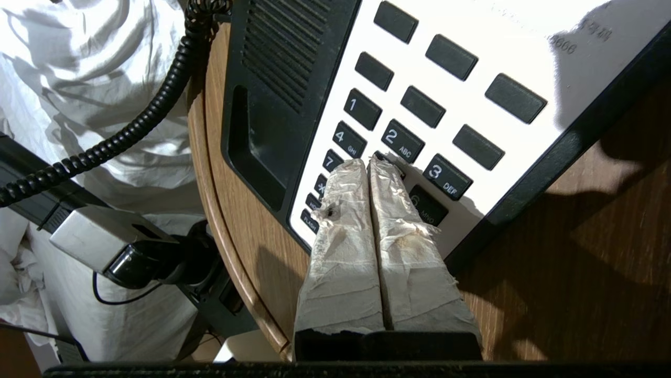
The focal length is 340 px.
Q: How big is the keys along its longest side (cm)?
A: 1.5
